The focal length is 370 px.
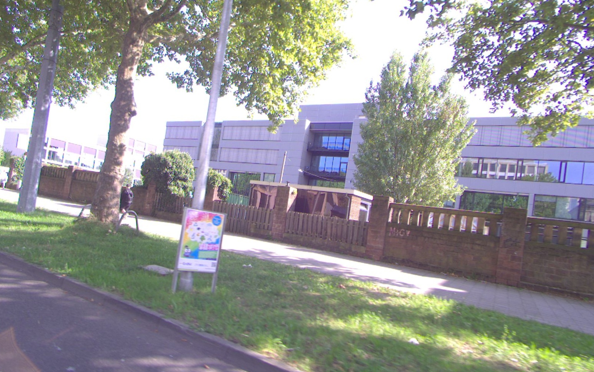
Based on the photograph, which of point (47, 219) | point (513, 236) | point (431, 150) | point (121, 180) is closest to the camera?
point (121, 180)

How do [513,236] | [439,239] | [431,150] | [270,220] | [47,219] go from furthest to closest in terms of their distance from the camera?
[431,150]
[270,220]
[439,239]
[513,236]
[47,219]

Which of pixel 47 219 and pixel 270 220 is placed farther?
pixel 270 220

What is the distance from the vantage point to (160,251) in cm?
874

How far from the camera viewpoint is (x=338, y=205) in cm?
1732

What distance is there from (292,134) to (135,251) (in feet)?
168

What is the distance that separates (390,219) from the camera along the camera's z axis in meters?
15.4

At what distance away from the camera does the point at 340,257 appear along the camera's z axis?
13854 mm

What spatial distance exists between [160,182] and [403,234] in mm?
14453

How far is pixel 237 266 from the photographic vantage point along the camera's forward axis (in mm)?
8505

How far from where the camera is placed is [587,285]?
11.7 meters

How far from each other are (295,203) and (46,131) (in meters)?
10.6

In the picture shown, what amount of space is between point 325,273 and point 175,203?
1377 cm

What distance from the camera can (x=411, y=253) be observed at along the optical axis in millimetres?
14296

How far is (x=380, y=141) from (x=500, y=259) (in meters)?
14.6

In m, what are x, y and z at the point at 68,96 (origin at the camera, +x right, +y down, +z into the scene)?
(-16.23, -6.06, 25.77)

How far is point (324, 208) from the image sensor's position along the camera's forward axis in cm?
1768

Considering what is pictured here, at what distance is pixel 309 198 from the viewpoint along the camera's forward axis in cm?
1814

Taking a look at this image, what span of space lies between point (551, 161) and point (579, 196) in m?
4.46

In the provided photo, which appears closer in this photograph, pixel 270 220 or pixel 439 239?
pixel 439 239

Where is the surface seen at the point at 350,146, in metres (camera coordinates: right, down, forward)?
(7.58, -5.37, 53.20)

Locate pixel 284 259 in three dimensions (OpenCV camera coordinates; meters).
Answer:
(-0.39, 2.20, 11.32)

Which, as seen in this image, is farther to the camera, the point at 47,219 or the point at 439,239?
the point at 439,239
